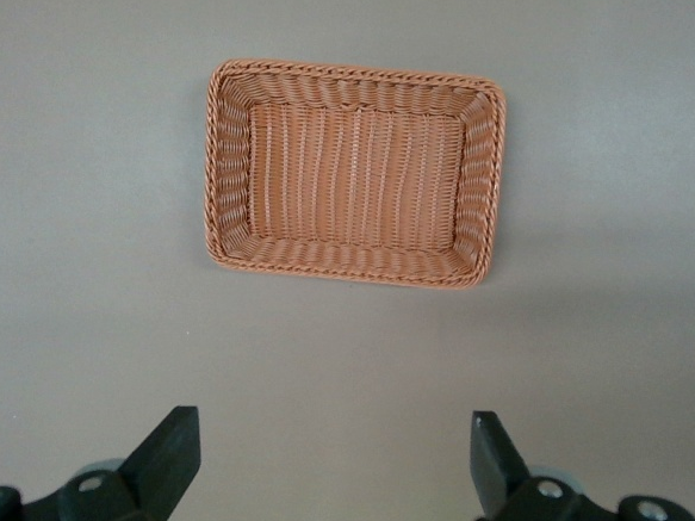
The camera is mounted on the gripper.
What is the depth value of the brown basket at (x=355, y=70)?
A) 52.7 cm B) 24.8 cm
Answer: A)
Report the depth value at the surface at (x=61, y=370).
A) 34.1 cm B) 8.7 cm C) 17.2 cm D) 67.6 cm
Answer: D)
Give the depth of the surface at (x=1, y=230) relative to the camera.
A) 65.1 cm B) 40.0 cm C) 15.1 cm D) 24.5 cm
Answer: A)
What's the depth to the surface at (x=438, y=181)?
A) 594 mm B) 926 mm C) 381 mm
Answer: A)
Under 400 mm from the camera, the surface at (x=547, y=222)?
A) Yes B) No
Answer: B)
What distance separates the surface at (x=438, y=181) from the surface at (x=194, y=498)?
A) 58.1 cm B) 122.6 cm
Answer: A)
